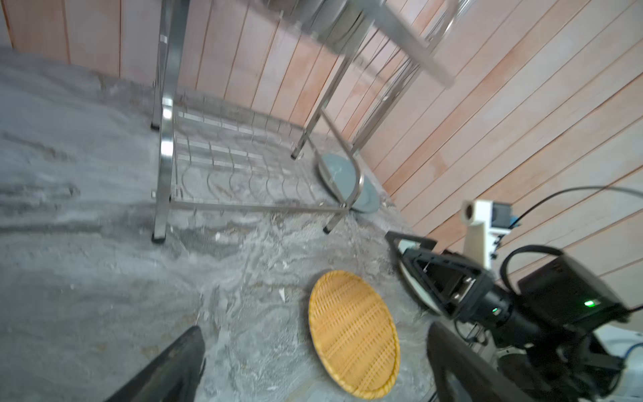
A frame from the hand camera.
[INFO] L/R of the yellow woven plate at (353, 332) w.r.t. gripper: right
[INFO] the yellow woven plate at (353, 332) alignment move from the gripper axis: right by 2.7 in and down by 10.0 in
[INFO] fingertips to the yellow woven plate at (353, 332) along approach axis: 7.3 in
